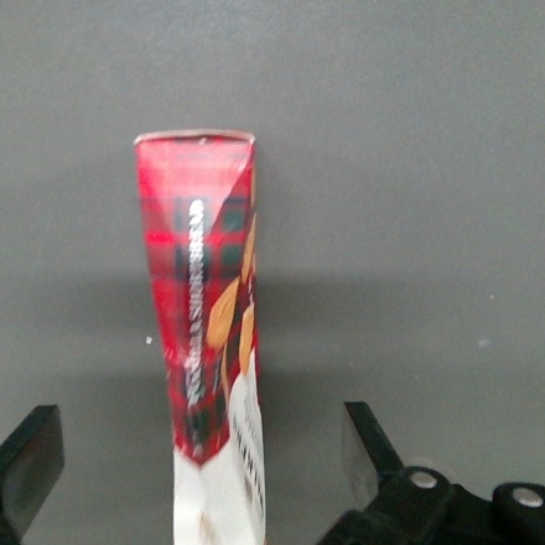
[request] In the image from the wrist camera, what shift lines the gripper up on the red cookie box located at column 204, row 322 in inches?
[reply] It needs 0.1in right and 1.0in up.
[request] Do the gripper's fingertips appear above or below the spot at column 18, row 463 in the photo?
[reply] The gripper's fingertips appear above the spot at column 18, row 463 in the photo.
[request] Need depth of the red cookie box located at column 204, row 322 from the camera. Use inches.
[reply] About 7.0in.
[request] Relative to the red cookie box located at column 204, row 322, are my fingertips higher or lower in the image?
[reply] In the image, the fingertips appear lower than the red cookie box located at column 204, row 322.
